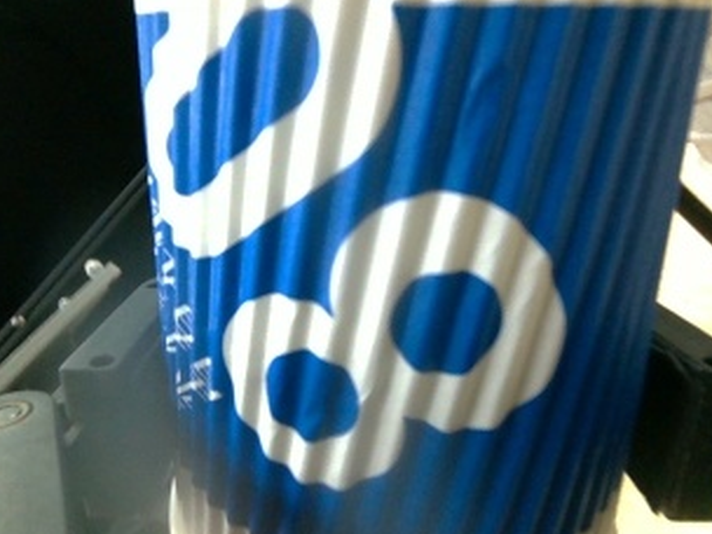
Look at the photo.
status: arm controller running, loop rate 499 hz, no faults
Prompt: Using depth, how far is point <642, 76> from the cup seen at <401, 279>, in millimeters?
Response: about 27mm

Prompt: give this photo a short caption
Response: close-up of a blue and white ribbed cup

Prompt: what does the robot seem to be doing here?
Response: holding or grasping a cup

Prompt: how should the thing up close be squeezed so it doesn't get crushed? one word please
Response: gently

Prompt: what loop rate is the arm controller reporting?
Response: the arm controller is reporting a loop rate of 499 hz.

